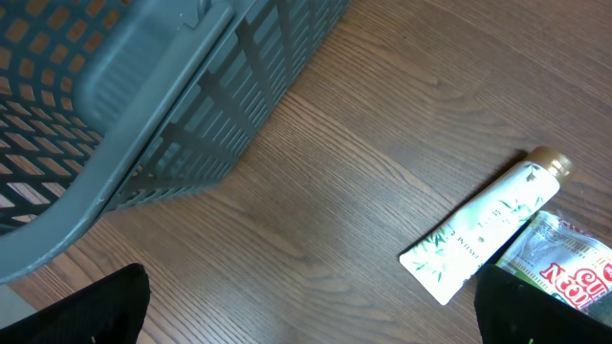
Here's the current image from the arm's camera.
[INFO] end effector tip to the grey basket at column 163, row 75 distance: 10.6 cm
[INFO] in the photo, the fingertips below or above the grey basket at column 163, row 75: below
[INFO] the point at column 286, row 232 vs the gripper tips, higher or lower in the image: higher
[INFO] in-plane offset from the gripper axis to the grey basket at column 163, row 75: left 6.2 cm, up 5.1 cm
